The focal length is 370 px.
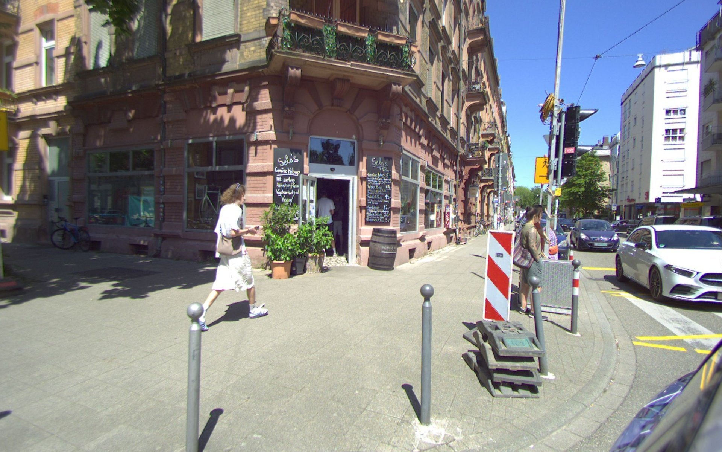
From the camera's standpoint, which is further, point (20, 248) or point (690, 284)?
point (20, 248)

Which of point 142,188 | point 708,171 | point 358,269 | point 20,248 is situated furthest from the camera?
point 708,171

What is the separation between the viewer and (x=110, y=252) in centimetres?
1060

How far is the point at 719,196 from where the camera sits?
77.5ft

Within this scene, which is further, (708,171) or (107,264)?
(708,171)

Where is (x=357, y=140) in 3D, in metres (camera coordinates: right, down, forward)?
(0.03, -1.91, 9.12)

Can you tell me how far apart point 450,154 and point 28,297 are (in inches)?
648

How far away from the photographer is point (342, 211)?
9.36 meters

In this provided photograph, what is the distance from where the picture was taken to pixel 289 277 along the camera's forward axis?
7.53 meters

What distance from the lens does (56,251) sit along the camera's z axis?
1128 centimetres

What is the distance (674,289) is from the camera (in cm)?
651

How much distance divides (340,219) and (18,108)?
1226 centimetres

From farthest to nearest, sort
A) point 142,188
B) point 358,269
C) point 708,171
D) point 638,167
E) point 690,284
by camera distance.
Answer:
point 638,167, point 708,171, point 142,188, point 358,269, point 690,284

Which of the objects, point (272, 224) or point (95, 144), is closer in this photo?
point (272, 224)

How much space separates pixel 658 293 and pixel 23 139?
18.4 metres

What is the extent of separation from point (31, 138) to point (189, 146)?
6973mm

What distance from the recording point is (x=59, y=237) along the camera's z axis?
1124cm

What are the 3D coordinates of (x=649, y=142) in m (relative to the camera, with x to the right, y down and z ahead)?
(33.59, -8.65, 42.74)

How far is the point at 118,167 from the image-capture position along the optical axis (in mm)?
10615

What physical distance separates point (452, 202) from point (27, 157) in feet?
56.6

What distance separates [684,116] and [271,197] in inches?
1971

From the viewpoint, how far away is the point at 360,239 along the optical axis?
361 inches

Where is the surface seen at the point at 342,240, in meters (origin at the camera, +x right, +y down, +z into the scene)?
(-0.35, 0.46, 9.39)
